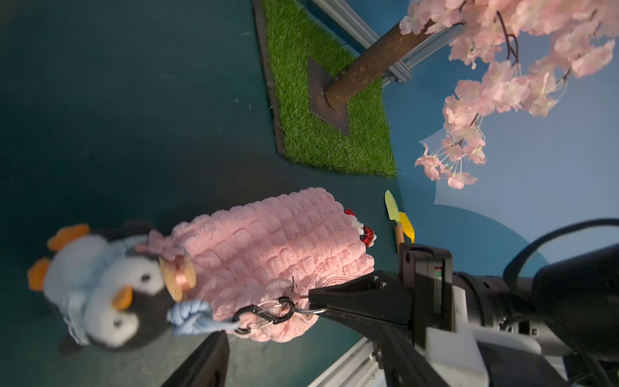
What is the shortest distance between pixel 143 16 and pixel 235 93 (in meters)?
0.125

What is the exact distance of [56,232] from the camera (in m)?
0.189

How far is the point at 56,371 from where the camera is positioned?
0.588ft

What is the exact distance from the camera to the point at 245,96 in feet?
1.139

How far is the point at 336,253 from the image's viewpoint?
0.295 meters

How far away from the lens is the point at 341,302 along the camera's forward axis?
173 mm

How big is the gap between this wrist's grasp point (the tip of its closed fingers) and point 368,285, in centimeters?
11.4

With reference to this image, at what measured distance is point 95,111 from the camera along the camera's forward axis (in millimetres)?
218

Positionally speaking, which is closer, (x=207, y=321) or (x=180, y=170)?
(x=207, y=321)

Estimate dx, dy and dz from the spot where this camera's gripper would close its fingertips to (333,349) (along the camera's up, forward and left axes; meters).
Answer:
(-0.205, 0.315, -0.052)

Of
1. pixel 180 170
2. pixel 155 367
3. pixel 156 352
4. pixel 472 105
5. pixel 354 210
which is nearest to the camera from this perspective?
pixel 155 367

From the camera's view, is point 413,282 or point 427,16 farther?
point 427,16

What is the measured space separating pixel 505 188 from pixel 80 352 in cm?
87.8

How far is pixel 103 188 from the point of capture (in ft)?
0.704

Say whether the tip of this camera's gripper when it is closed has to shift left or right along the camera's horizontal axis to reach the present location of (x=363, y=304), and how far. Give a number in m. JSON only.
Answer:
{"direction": "right", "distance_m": 0.044}

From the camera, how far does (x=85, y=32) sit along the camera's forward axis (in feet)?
0.728

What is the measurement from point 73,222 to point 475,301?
350mm

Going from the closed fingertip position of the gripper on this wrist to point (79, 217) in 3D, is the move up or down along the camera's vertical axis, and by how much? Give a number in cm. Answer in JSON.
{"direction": "up", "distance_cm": 4.1}

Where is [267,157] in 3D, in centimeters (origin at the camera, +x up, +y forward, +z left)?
(7.4, 36.3, 6.5)

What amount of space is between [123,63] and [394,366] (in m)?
0.350

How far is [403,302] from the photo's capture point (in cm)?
16.1

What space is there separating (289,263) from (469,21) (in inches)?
16.11

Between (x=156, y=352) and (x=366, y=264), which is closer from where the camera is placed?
(x=156, y=352)

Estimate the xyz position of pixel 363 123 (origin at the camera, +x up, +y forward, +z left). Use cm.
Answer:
(20.8, 58.5, -15.5)

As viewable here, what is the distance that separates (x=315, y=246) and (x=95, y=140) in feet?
0.842

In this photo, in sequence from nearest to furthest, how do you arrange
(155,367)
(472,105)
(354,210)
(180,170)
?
(155,367), (180,170), (472,105), (354,210)

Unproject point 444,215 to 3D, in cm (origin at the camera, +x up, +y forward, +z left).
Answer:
(-3.3, 70.0, -44.7)
